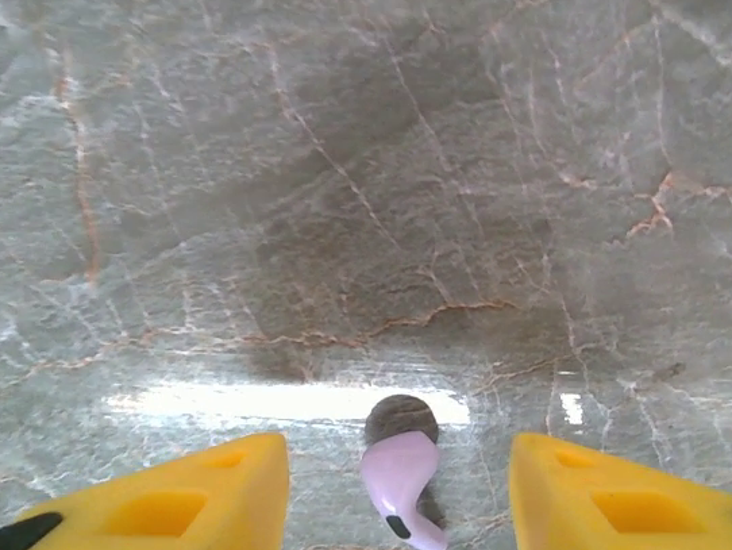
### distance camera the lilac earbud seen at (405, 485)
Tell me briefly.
Roughly 0.109 meters.

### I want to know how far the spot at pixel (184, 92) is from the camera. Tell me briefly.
0.094 meters or so.

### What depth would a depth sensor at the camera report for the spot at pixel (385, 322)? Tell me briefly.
Estimated at 0.105 meters.

